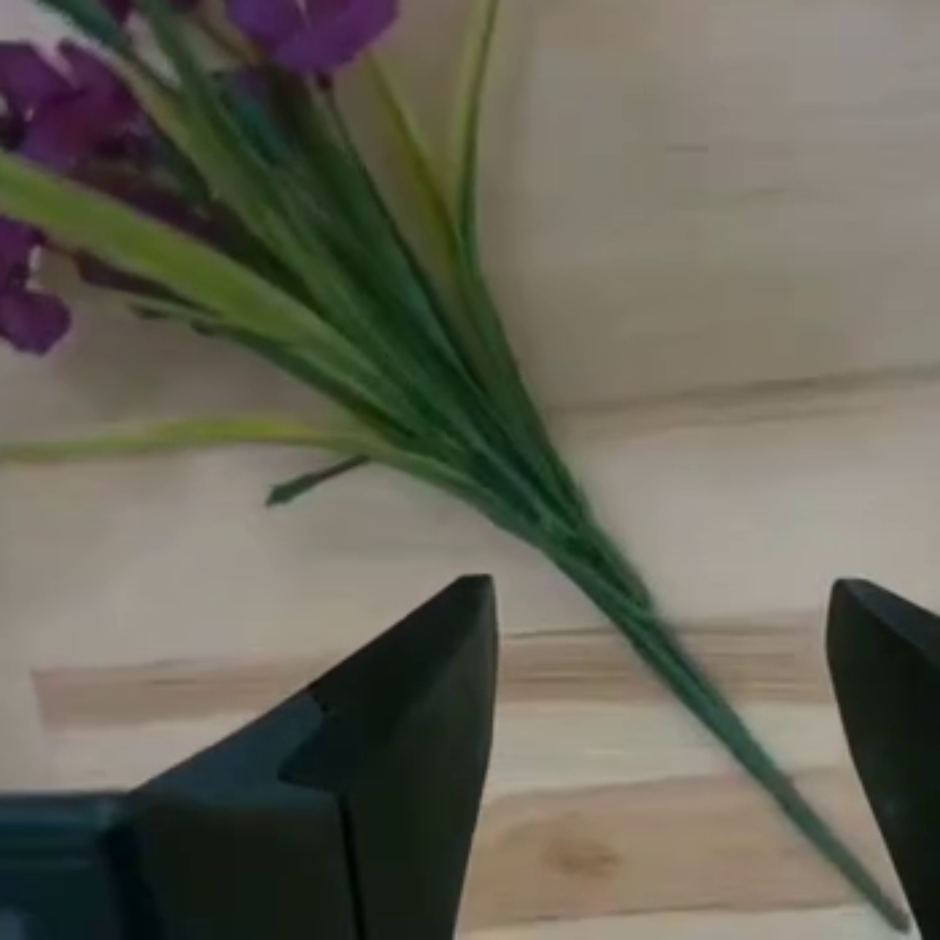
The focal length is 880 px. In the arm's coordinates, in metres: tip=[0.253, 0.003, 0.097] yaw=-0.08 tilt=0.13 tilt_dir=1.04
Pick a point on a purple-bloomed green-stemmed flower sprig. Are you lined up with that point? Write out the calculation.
Purple-bloomed green-stemmed flower sprig: at (300, 292)
Going straight down, the gripper lands at: (605, 437)
Gap right in the picture ≈ -0.069 m
Gap up in the picture ≈ 0.037 m
Picture right, in the arm's axes = (cos(yaw), sin(yaw)) = (cos(-0.08), sin(-0.08)) = (0.997, -0.080)
Picture up, in the arm's axes = (-sin(yaw), cos(yaw)) = (0.080, 0.997)
Move = gap right × picture right + gap up × picture up = -0.069 × (0.997, -0.080) + 0.037 × (0.080, 0.997) = (-0.066, 0.042) m
Target = tip + move = (0.253, 0.003) + (-0.066, 0.042) = (0.187, 0.045) m
Distance to move = √((-0.066)² + 0.042²) = 0.078 m
Lined up (within 0.02 m)? 0.078 ≥ 0.02, so no
